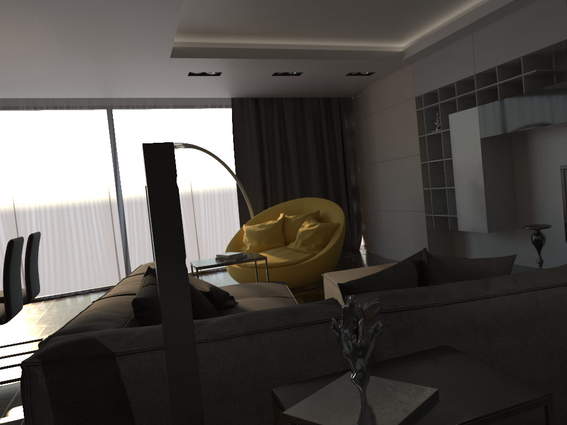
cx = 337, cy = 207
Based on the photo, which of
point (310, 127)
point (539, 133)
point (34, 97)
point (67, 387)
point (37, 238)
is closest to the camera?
point (67, 387)

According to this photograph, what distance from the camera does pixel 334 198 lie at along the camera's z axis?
25.7 ft

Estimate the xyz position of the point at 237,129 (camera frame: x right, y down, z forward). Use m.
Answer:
(-1.46, -1.14, 7.12)

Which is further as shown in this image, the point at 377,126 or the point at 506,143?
the point at 377,126

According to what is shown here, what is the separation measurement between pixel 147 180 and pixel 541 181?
4297 mm

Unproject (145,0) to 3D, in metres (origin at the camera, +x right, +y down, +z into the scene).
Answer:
(-1.30, -1.41, 3.33)

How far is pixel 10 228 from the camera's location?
609 centimetres

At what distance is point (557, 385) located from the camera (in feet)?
5.96

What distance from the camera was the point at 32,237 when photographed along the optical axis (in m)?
3.99

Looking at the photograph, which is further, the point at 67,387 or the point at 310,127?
the point at 310,127

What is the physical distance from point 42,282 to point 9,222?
33.7 inches

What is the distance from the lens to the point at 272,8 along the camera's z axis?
419 cm

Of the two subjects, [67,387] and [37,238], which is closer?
[67,387]

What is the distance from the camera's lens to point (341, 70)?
231 inches

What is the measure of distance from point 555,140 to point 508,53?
0.91m

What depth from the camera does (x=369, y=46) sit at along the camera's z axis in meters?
5.66

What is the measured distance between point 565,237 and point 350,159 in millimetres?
4220

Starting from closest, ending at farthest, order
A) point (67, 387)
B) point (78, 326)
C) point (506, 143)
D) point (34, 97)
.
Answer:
point (67, 387), point (78, 326), point (506, 143), point (34, 97)

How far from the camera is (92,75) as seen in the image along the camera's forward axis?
5.07 metres

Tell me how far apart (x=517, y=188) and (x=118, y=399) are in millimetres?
4406

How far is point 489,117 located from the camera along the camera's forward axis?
4739mm

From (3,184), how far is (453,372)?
654cm

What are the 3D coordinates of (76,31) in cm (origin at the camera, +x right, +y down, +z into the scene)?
(-203, -137, 378)
